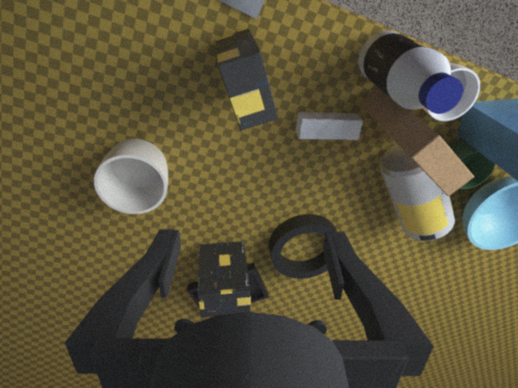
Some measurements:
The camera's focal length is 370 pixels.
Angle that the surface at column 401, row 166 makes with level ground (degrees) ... 90
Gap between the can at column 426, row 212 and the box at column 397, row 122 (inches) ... 0.4
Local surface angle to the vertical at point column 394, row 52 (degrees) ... 0
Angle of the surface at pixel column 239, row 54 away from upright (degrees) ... 1
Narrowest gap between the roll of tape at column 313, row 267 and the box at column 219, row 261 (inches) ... 1.4
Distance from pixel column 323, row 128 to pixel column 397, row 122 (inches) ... 3.3
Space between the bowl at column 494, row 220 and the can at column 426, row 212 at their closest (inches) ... 0.9
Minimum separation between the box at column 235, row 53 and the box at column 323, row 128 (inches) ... 2.0
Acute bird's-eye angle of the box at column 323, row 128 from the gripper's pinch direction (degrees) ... 3
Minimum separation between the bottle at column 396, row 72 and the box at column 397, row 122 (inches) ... 0.2
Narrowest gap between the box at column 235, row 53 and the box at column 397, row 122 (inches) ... 4.5
